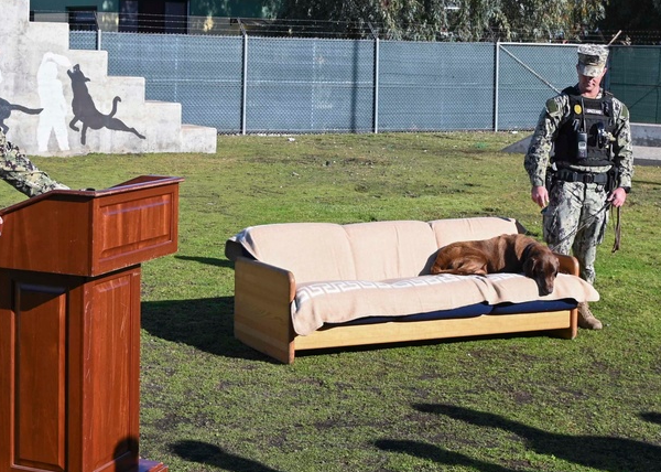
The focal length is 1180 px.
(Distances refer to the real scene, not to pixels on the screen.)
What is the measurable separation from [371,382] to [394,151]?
16752 millimetres

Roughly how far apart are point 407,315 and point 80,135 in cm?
1434

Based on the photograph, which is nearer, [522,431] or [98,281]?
[98,281]

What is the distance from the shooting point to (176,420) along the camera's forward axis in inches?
243

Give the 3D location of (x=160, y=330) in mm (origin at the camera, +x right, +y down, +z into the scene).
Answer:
(-1201, 665, 8295)

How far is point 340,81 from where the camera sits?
28126 mm

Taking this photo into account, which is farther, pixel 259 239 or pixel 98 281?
pixel 259 239

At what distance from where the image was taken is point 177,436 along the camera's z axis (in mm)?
5911

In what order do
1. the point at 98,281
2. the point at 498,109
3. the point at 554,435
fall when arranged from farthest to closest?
the point at 498,109, the point at 554,435, the point at 98,281

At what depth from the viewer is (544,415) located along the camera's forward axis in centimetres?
656

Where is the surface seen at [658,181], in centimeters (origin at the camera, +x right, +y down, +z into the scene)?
(521, -87, 1912)

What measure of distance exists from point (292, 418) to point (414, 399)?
32.6 inches

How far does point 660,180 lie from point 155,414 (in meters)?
14.6

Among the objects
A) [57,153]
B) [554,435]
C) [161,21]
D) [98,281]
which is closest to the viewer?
[98,281]

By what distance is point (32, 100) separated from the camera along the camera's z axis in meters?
20.4

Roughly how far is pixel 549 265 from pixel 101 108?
46.9 feet

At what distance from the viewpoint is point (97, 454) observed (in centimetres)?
466

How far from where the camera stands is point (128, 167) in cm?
1959

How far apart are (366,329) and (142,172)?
11.5m

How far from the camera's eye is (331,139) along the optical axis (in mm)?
26293

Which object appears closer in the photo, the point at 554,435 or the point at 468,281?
the point at 554,435

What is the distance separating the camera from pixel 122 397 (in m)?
4.83

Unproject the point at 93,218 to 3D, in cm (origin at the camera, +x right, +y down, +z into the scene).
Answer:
(-87, -6, 429)
